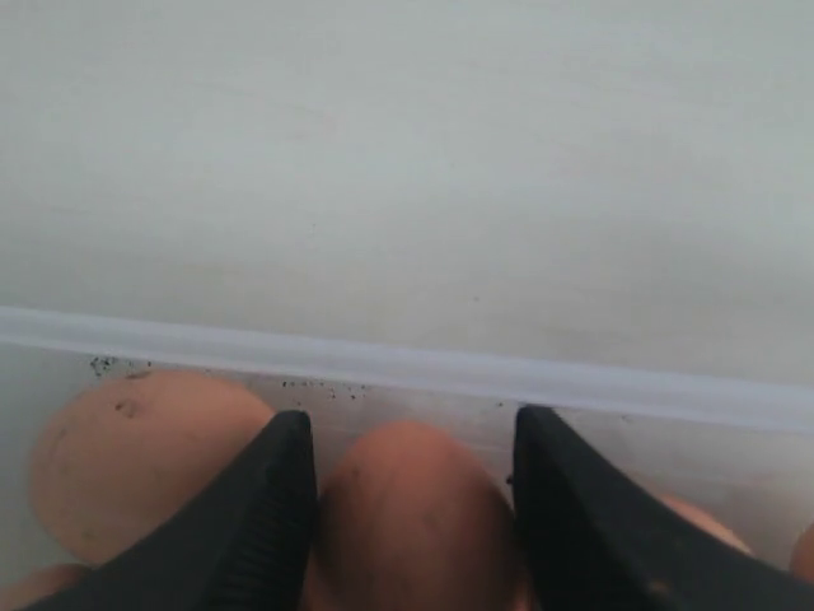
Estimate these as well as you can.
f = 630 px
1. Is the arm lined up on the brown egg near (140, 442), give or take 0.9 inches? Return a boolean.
False
